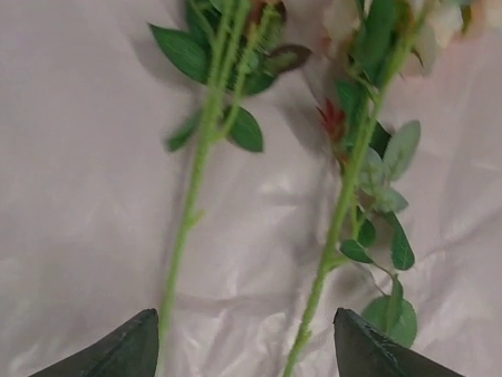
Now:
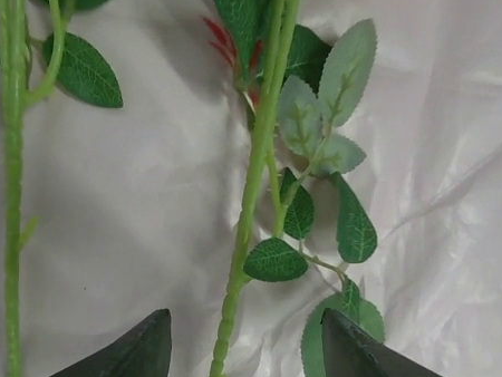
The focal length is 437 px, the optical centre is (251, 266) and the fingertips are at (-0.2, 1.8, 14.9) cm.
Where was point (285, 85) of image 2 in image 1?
[363, 152]
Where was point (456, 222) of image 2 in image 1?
[468, 257]
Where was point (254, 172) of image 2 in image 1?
[343, 199]
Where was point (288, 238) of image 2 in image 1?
[359, 244]
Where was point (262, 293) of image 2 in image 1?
[336, 285]
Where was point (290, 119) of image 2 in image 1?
[365, 173]
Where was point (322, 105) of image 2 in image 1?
[386, 167]
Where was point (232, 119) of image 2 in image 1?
[325, 170]
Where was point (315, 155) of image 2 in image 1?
[378, 197]
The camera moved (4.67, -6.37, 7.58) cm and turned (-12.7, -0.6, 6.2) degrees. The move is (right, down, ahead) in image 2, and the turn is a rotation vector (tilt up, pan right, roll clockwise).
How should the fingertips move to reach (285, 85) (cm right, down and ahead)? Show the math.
Match in image 1: (363, 152)
Lens distortion: small
With the camera's turn undone = (363, 152) rotated by (12.7, 0.6, -6.2) degrees = (359, 27)
Shift in x = 359 - 285 = 74 px
Pixels from centre = 359 - 251 = 108 px
Depth = (focal length · move right - pixels from centre · move ahead) / shift = (437 · 4.67 - 108 · 7.58) / 74 = (2040.79 - 818.64) / 74 = 1222.15 / 74 = 16.5 cm
Right of the camera = (x - centre x) · depth / focal length = (285 - 251) · 16.5 / 437 = 1.3 cm
Down from the camera = (y - centre y) · depth / focal length = (85 - 266) · 16.5 / 437 = -6.8 cm
Offset = (right, down, depth) - fingertips = (1.3, -6.8, 16.5) - (-0.2, 1.8, 14.9) = (1.5, -8.6, 1.6) cm
Between the fingers? no
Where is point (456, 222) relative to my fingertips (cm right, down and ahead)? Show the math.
Match in image 1: (468, 257)
Lens distortion: small
With the camera's turn undone = (468, 257) rotated by (12.7, 0.6, -6.2) degrees = (474, 133)
Shift in y = 133 - 222 = -89 px
Pixels from centre = 133 - 266 = -133 px
Depth = (focal length · move down - pixels from centre · move ahead) / shift = (437 · (-6.37) - (-133) · 7.58) / (-89) = (-2783.69 - (-1008.14)) / (-89) = -1775.55 / (-89) = 19.9 cm
Right of the camera = (x - centre x) · depth / focal length = (456 - 251) · 19.9 / 437 = 9.3 cm
Down from the camera = (y - centre y) · depth / focal length = (222 - 266) · 19.9 / 437 = -2.0 cm
Offset = (right, down, depth) - fingertips = (9.3, -2.0, 19.9) - (-0.2, 1.8, 14.9) = (9.5, -3.8, 5.0) cm
Between the fingers? no
